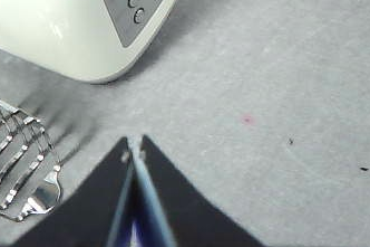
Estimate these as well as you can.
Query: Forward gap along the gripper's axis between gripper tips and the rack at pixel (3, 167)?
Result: Around 0.257 m
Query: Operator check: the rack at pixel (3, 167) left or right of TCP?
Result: Left
